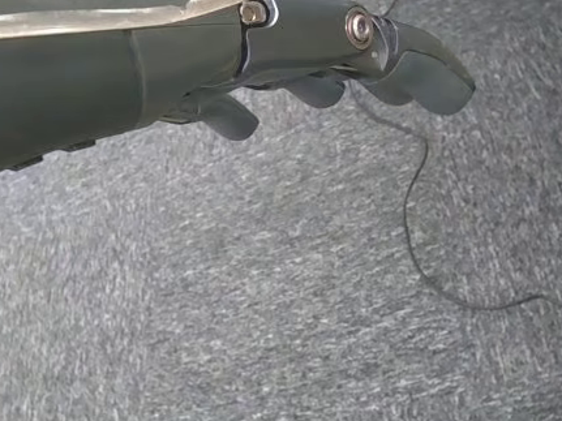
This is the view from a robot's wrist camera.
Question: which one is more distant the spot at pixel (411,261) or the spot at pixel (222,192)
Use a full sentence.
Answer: Of the pair the spot at pixel (411,261) and the spot at pixel (222,192), the one farther out is the spot at pixel (222,192).

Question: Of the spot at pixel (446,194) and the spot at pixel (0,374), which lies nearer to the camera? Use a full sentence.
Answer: Of the spot at pixel (446,194) and the spot at pixel (0,374), the lower depth value goes to the spot at pixel (446,194).

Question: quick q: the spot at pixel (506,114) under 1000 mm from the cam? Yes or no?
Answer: yes

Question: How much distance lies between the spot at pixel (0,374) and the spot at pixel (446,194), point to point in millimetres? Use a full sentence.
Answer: In the real scene, the spot at pixel (0,374) and the spot at pixel (446,194) are separated by 872 mm, point to point.

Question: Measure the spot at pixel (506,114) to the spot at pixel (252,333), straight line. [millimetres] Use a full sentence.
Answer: The distance of the spot at pixel (506,114) from the spot at pixel (252,333) is about 523 mm.

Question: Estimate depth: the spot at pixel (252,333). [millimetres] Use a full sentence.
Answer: The camera's distance to the spot at pixel (252,333) comes out to 883 mm.

